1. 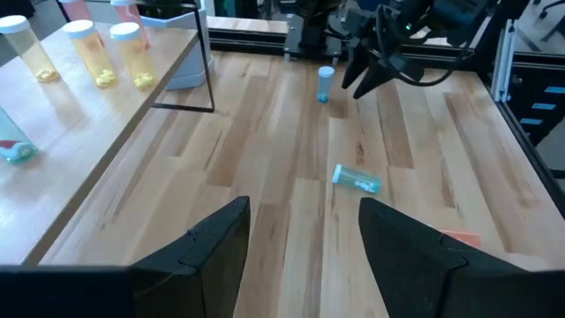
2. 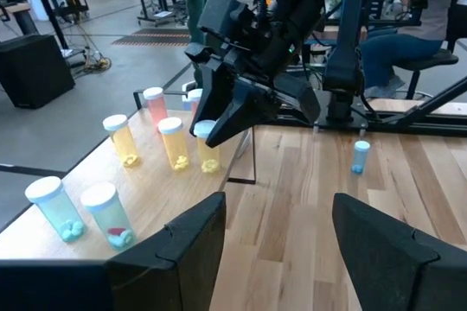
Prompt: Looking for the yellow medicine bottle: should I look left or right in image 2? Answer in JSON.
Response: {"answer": "left"}

